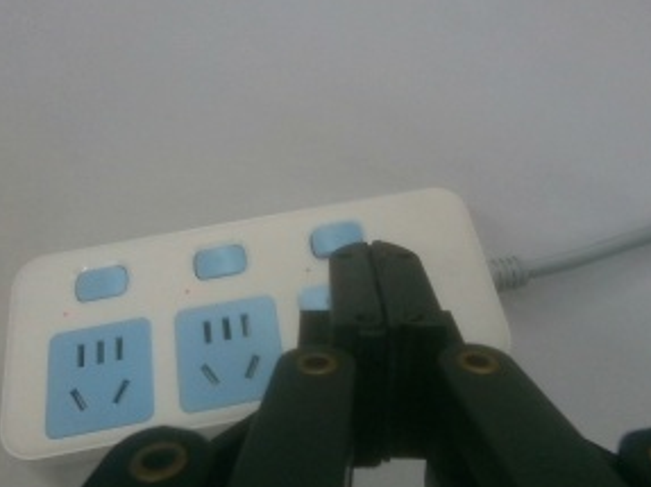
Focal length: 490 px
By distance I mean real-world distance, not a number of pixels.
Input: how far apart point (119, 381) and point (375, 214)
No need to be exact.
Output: approximately 10 centimetres
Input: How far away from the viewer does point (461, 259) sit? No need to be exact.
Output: approximately 17 centimetres
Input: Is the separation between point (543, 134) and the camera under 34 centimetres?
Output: yes
